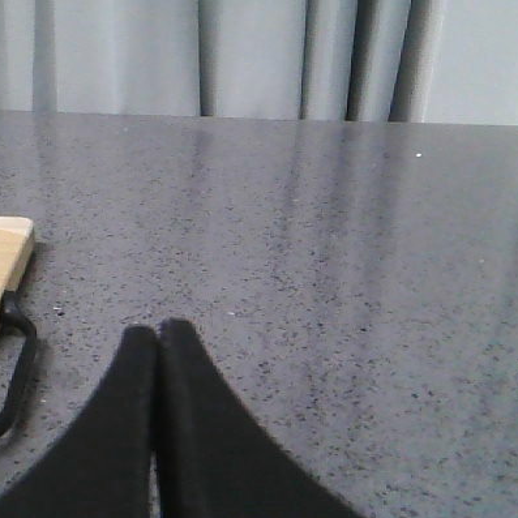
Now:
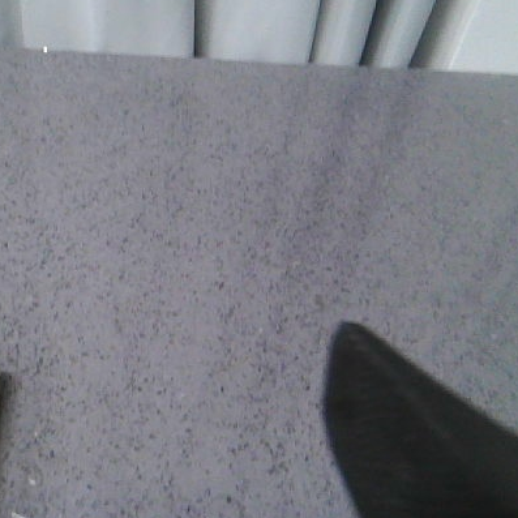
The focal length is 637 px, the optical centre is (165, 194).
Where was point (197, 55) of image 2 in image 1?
[204, 115]
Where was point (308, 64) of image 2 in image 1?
[299, 120]
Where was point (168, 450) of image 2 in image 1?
[186, 286]
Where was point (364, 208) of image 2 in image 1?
[355, 182]
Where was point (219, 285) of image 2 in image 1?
[228, 213]
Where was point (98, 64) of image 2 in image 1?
[120, 120]
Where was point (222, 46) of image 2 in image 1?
[224, 109]
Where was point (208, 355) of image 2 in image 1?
[219, 244]
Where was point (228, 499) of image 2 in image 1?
[242, 310]
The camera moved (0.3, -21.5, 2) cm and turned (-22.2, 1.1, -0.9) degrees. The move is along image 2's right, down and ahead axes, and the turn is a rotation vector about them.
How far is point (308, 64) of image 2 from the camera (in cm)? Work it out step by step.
Same point in image 1: (299, 120)
Lens distortion: small
Without the rotation = (299, 120) rotated by (22.2, -1.1, 0.9) degrees = (306, -153)
Parallax in y = -153 − 64 = -217 px
Pixels from centre = -153 − 194 = -347 px
Depth = (focal length × move down − pixels from centre × move ahead) ÷ parallax = (637 × (-21.5) − (-347) × 2) ÷ (-217) = (-13695.5 − (-694)) ÷ (-217) = -13001.5 ÷ (-217) = 59.9 cm
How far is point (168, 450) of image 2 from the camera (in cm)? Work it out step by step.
Same point in image 1: (186, 286)
Lens distortion: small
Without the rotation = (186, 286) rotated by (22.2, -1.1, 0.9) degrees = (174, 36)
Parallax in y = 36 − 450 = -414 px
Pixels from centre = 36 − 194 = -158 px
Depth = (focal length × move down − pixels from centre × move ahead) ÷ parallax = (637 × (-21.5) − (-158) × 2) ÷ (-414) = (-13695.5 − (-316)) ÷ (-414) = -13379.5 ÷ (-414) = 32.3 cm
